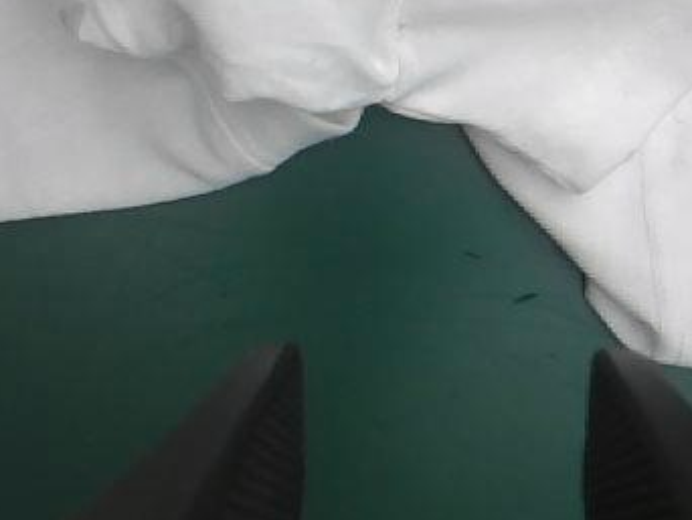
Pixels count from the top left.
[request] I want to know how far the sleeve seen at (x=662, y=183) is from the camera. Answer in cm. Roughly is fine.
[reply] 26cm.
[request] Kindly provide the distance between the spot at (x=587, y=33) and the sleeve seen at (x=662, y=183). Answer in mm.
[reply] 45mm.
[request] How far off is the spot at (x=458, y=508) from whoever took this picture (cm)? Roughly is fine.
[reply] 28cm.
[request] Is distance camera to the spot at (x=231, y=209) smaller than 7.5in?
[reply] No.
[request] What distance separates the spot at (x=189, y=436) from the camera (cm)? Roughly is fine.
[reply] 10cm.
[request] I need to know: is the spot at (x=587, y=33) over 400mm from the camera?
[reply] No.
